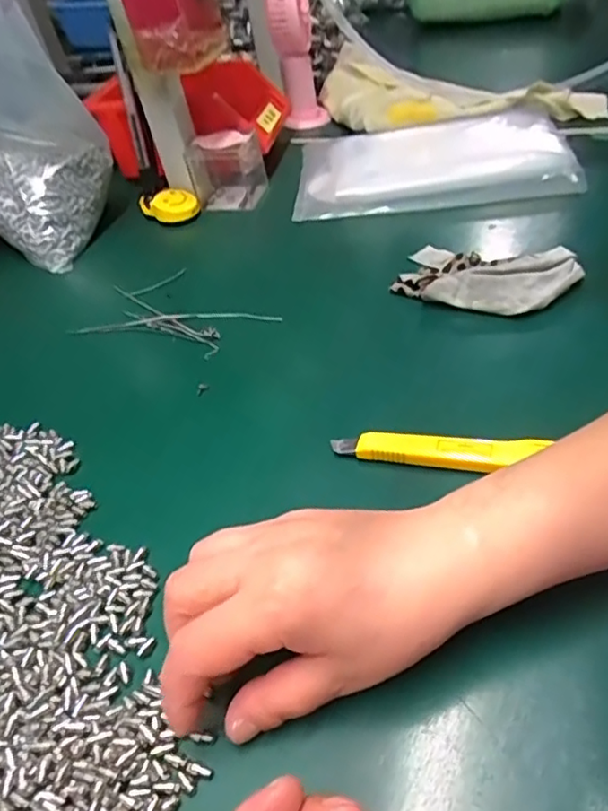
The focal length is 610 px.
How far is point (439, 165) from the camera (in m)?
0.591
